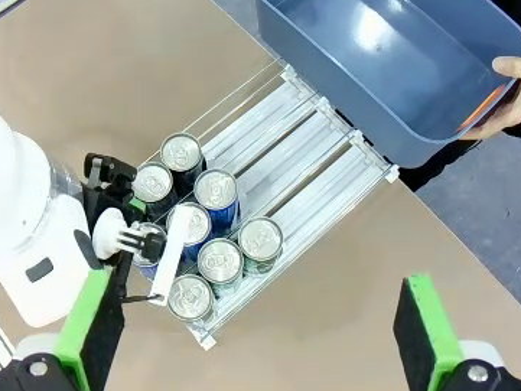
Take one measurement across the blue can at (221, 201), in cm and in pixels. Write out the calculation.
Physical size ~ 4.5 cm
Edges: (199, 204), (237, 200)
Apparent size = sqrt((237 - 199)**2 + (204 - 200)**2) = 38 px
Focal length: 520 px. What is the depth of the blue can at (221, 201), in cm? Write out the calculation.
Distance = focal length * physical size / apparent size = 520 * 4.5 / 38 = 61.6 cm
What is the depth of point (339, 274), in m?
0.703
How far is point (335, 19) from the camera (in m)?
0.634
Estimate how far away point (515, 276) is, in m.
1.605
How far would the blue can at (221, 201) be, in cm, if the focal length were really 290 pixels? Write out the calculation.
Distance = focal length * physical size / apparent size = 290 * 4.5 / 38 = 34.3 cm
